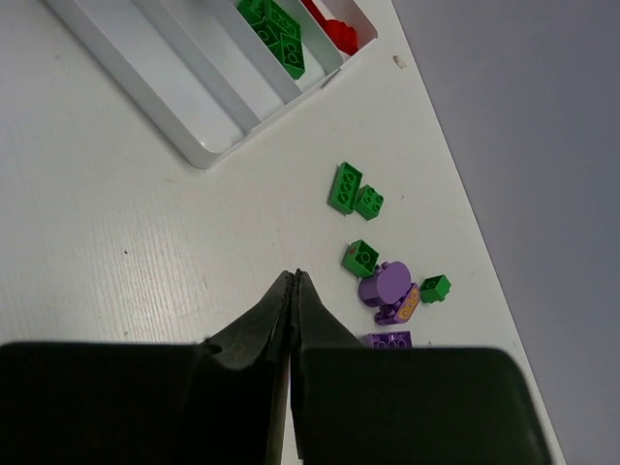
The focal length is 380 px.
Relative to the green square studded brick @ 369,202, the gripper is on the left.
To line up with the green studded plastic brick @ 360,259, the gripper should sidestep right.
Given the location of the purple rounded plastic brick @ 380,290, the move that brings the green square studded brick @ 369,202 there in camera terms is 0.5 centimetres right, 10.3 centimetres down and 4.4 centimetres back.
